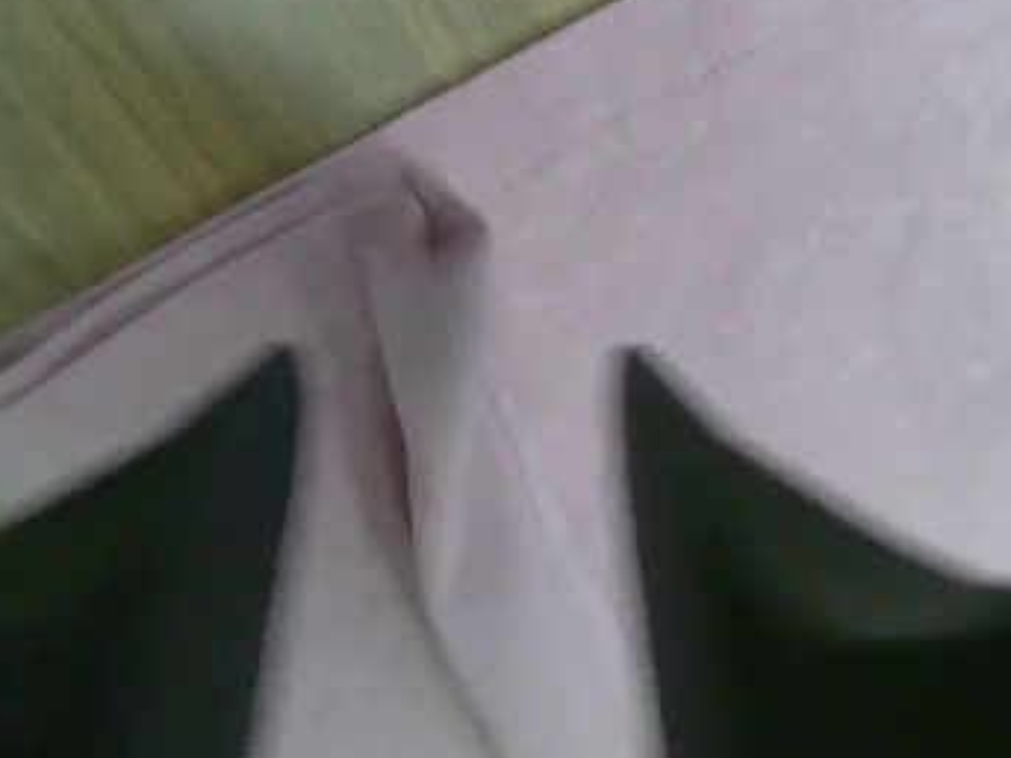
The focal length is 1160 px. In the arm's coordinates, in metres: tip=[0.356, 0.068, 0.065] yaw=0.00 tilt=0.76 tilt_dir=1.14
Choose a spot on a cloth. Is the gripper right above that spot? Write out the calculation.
Cloth: pixel (1003, 172)
Spot straight below the gripper: (359, 288)
Error right in the image ≈ 0.137 m
Error up in the image ≈ 0.012 m
Image right, in the arm's axes = (cos(yaw), sin(yaw)) = (cos(0.00), sin(0.00)) = (1.000, 0.000)
Image up, in the arm's axes = (-sin(yaw), cos(yaw)) = (0.000, 1.000)
Move = error right × image right + error up × image up = 0.137 × (1.000, 0.000) + 0.012 × (0.000, 1.000) = (0.137, 0.012) m
Goal = tip + move = (0.356, 0.068) + (0.137, 0.012) = (0.493, 0.080) m
Length of the move = √(0.137² + 0.012²) = 0.138 m
Lined up (within 0.02 m)? 0.138 ≥ 0.02, so no
